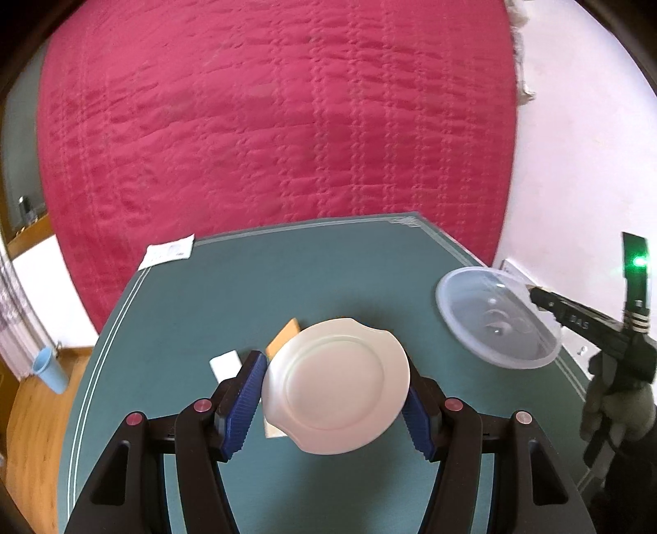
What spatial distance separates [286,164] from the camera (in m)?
0.591

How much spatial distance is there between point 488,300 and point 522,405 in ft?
0.657

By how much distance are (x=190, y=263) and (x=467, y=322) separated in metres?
0.546

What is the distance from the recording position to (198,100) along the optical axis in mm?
431

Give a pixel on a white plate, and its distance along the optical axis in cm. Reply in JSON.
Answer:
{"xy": [337, 386], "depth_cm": 9.9}

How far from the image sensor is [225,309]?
0.376m

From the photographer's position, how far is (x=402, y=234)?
578 mm

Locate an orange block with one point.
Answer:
(281,339)

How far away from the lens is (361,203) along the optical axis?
0.697m

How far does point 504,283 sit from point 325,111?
1.862 ft

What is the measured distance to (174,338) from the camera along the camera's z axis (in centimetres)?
32.2

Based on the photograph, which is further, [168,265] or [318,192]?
[318,192]

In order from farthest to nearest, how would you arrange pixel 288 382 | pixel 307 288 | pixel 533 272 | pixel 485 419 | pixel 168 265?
pixel 533 272 > pixel 168 265 > pixel 307 288 > pixel 288 382 > pixel 485 419

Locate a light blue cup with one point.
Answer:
[51,368]

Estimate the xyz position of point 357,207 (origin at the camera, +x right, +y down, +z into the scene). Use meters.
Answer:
(0.077, -0.232, 0.701)

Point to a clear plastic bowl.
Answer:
[497, 316]

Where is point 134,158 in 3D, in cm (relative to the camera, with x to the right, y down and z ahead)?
(-52.2, -34.5, 45.4)

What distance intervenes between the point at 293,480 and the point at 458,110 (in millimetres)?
941

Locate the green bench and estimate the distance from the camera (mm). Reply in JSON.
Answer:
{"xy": [246, 296], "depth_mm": 401}

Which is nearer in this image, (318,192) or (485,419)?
(485,419)

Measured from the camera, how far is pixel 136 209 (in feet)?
1.718

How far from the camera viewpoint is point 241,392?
0.083 m

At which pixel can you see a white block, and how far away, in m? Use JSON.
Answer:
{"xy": [225, 364], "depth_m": 0.249}
